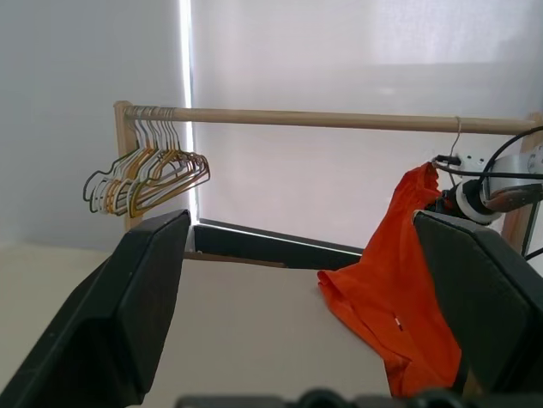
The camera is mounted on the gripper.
Q: Depth estimate for pixel (450, 252), please. Give it in inches. Reply in plain English.
A: That's 3.4 in.
Q: How far is pixel (497, 170) from me, looking through this camera? Give it in inches. Reply in plain English.
A: Looks like 16.1 in.
Q: What's the depth to pixel (404, 48)? Give it in inches. Reply in plain English.
A: That's 39.8 in.
Q: Which is closer: pixel (406, 386), pixel (245, 11)? Reply in plain English.
A: Pixel (406, 386) is in front.
